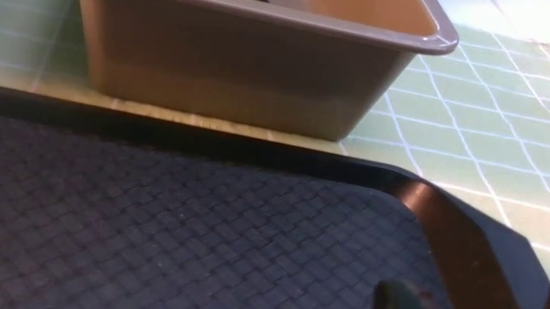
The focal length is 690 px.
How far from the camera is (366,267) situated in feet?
1.171

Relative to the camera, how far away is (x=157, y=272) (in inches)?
12.49

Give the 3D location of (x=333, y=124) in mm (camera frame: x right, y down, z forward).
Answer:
(37, -19, 441)

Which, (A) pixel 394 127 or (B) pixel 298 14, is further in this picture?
(A) pixel 394 127

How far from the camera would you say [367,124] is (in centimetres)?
47.7

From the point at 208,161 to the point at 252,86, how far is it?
0.054 meters

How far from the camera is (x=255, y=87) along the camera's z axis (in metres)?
0.416

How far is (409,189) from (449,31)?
0.305ft

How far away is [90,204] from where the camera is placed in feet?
1.124

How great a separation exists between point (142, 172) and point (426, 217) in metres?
0.160

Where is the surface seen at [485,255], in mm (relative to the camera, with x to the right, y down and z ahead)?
(99, 48, 337)

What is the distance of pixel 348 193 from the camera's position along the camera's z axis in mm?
404

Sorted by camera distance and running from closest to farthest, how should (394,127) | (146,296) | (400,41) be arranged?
(146,296) < (400,41) < (394,127)

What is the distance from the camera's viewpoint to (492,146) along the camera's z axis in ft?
1.621

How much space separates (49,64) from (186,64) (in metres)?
0.102

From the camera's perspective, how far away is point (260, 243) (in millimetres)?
351

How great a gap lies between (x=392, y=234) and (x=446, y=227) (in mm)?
29

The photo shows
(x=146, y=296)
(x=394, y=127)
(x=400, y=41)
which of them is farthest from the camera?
(x=394, y=127)

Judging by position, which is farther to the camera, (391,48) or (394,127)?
(394,127)

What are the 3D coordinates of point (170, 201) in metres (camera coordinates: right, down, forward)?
(-0.054, 0.024, 0.360)

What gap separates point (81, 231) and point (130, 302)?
0.159 ft

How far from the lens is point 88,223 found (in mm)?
331
